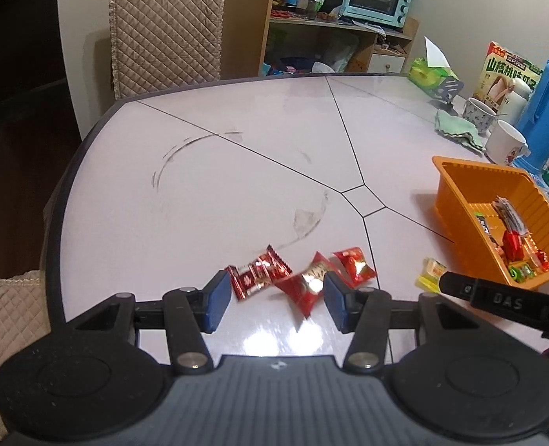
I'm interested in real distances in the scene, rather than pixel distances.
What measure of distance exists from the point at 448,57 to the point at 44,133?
2467 millimetres

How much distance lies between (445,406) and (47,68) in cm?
292.9

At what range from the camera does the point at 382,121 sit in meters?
0.526

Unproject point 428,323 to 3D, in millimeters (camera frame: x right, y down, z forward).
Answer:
(43, 29, 72)

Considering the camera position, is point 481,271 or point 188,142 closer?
point 481,271

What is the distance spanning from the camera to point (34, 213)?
1.079 m

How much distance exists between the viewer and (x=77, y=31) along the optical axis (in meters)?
0.795

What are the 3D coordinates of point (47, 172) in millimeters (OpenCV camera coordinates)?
(-1270, -257, 1251)

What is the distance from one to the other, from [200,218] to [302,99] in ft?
1.133

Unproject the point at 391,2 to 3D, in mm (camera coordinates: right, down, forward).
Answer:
(590, -1091, 1067)

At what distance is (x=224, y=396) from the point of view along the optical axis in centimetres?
5.0

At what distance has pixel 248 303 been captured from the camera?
10.09 inches

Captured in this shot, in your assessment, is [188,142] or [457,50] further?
[457,50]

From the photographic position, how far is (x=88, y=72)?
37.85 inches

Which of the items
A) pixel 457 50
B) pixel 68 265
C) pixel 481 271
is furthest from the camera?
pixel 457 50

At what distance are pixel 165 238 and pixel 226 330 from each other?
115 millimetres

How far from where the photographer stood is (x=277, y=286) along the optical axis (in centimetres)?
25.5

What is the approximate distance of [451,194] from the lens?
0.320m

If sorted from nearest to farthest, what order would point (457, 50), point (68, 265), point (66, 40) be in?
point (68, 265), point (66, 40), point (457, 50)

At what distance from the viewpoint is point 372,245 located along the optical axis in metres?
0.319

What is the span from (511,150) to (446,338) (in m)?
0.640

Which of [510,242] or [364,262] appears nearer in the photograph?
[364,262]

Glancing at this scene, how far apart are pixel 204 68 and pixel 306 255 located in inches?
39.49
